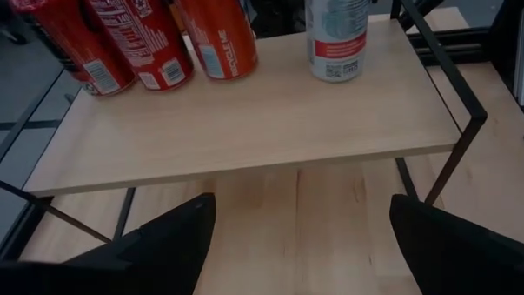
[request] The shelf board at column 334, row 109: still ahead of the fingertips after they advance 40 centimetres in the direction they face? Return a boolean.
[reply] false
